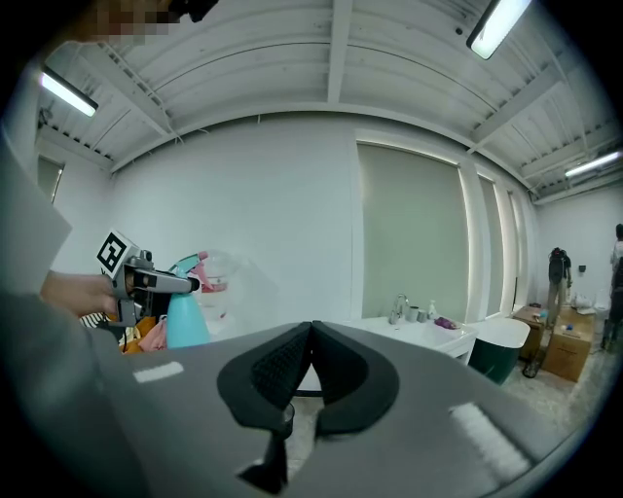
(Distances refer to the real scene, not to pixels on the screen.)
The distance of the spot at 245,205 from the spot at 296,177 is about 0.468 m.
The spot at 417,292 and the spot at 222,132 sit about 2.541 m from each other.
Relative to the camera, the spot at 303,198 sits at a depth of 1.109 m.
